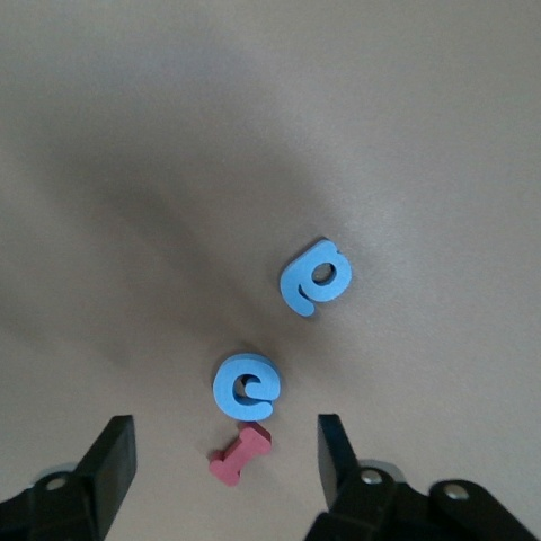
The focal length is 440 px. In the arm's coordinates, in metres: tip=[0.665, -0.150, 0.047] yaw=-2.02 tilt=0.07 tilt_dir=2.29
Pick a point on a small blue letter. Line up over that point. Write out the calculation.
Small blue letter: at (254, 406)
Where the gripper would land: (233, 383)
Offset right in the picture ≈ 0.010 m
Offset up in the picture ≈ -0.012 m
Picture right, in the arm's axes = (cos(yaw), sin(yaw)) = (cos(-2.02), sin(-2.02)) = (-0.434, -0.901)
Picture up, in the arm's axes = (-sin(yaw), cos(yaw)) = (0.901, -0.434)
Move = offset right × picture right + offset up × picture up = 0.010 × (-0.434, -0.901) + (-0.012) × (0.901, -0.434) = (-0.015, -0.004) m
Goal = tip + move = (0.665, -0.150) + (-0.015, -0.004) = (0.650, -0.154) m
Length of the move = √((-0.015)² + (-0.004)²) = 0.016 m
Lined up already (within 0.02 m)? 0.016 < 0.02, so yes
